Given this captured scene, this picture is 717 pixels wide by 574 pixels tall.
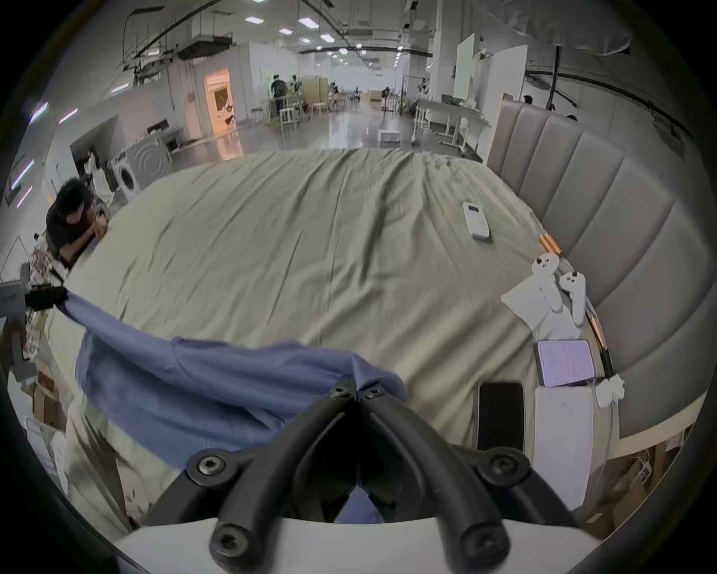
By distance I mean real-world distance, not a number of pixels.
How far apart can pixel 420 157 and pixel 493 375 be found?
803 mm

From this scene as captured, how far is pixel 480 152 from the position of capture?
2.32 metres

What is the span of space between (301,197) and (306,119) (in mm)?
5384

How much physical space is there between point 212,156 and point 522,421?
15.492ft

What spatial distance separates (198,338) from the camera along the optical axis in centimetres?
25.2

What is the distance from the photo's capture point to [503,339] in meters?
0.26

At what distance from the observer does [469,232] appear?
412mm

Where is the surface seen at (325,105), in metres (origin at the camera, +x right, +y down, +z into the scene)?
(-0.946, -5.074, 4.469)

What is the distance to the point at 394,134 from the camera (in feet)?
8.13

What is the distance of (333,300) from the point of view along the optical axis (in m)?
0.30

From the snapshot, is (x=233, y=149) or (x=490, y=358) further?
(x=233, y=149)

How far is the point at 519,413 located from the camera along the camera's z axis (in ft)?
0.62

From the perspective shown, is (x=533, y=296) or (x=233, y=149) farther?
(x=233, y=149)

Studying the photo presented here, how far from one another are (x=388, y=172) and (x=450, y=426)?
2.148ft

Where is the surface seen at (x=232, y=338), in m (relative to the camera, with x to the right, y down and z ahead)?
(-0.176, 0.072, 0.258)

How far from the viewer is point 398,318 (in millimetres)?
286

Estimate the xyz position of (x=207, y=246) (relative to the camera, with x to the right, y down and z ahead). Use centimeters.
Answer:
(-32.4, -8.7, 37.5)

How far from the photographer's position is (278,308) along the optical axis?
29.2 cm

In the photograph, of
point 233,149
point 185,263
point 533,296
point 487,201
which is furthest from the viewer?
point 233,149

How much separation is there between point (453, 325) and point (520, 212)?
495 mm

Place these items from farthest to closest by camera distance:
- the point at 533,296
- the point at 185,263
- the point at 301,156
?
1. the point at 301,156
2. the point at 185,263
3. the point at 533,296

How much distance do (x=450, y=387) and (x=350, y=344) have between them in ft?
0.45

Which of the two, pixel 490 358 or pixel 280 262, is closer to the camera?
pixel 490 358
